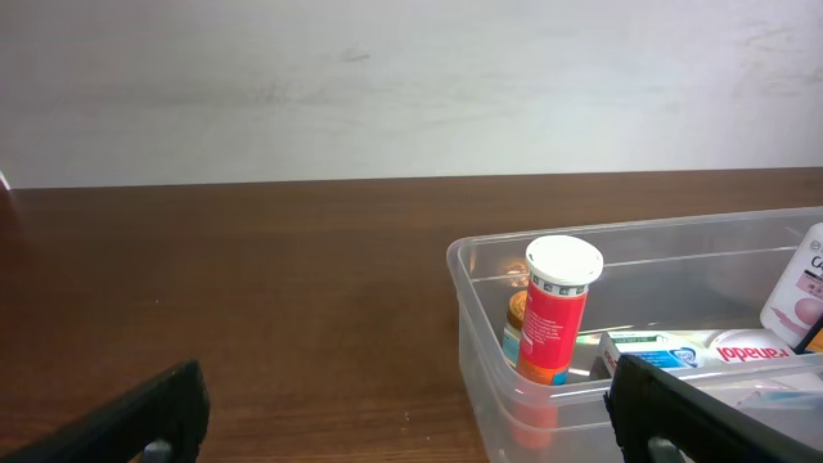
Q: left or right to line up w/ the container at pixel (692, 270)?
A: right
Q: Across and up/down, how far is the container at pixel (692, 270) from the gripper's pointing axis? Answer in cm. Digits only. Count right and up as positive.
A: (22.0, -9.7)
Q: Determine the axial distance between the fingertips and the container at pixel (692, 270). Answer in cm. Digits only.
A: 20.8
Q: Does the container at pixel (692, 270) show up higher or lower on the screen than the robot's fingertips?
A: higher
